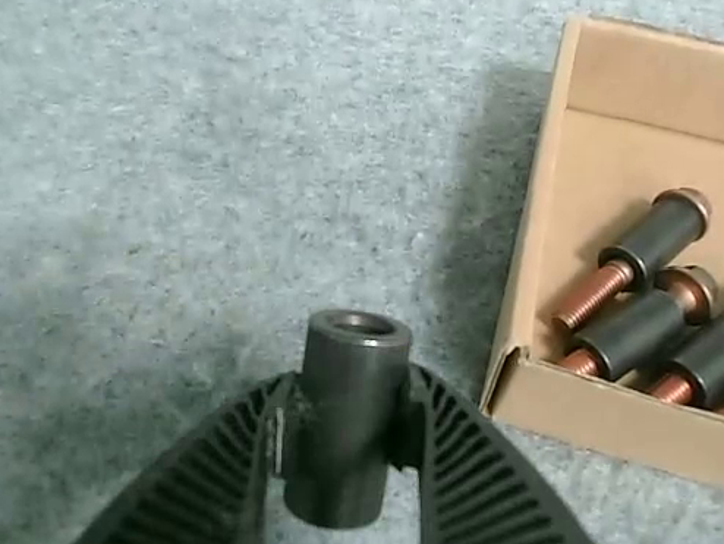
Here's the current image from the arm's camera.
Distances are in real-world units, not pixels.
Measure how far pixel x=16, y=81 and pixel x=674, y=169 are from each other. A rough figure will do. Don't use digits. two hundred sixty-two millimetres
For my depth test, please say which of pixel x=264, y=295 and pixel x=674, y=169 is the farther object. pixel x=674, y=169
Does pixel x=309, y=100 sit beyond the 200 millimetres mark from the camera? yes
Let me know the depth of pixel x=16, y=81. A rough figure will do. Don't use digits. two hundred sixty-six millimetres
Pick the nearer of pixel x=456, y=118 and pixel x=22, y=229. pixel x=22, y=229
